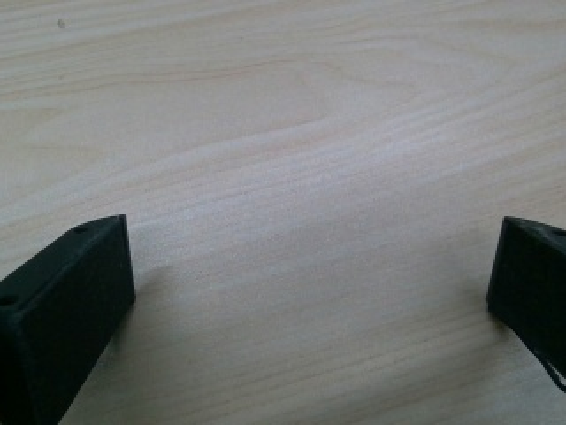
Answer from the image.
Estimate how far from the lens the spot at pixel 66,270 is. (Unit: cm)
6.5
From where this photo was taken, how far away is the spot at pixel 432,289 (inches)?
4.1
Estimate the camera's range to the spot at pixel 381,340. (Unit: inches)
3.9
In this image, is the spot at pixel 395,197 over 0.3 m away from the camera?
No
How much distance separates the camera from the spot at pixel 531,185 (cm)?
11.9
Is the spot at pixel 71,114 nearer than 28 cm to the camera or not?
Yes
